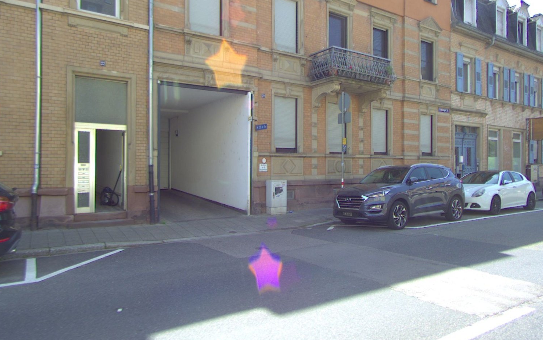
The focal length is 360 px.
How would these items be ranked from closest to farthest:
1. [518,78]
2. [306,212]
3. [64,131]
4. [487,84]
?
[64,131]
[306,212]
[487,84]
[518,78]

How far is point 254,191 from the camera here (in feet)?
37.1

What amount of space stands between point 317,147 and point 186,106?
572 cm

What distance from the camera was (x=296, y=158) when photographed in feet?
40.6

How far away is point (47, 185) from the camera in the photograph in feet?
26.8

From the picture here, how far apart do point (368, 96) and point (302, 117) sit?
295cm

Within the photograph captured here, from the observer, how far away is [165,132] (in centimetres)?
1761

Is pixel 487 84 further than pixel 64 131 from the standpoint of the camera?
Yes

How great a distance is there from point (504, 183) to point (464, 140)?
6.51 metres

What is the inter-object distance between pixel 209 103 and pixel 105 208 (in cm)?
551

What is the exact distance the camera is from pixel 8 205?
4.90 m

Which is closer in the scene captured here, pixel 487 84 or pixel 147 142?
pixel 147 142

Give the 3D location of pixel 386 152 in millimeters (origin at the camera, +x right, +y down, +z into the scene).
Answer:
(4811, -690, 15100)

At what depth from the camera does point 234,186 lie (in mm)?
11838

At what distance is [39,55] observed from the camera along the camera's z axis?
26.5ft

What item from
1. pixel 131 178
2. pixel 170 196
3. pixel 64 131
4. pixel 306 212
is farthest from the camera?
pixel 170 196

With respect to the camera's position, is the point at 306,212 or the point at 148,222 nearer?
the point at 148,222

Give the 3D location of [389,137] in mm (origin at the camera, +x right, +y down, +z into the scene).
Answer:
(4962, -1328, 15189)

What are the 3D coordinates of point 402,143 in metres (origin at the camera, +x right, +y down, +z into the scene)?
(5.61, -1.09, 15.53)

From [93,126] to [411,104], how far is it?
12.9m

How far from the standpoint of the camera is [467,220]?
10.1 metres

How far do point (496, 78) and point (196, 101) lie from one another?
17.2 meters

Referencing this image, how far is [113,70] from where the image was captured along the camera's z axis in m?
8.93
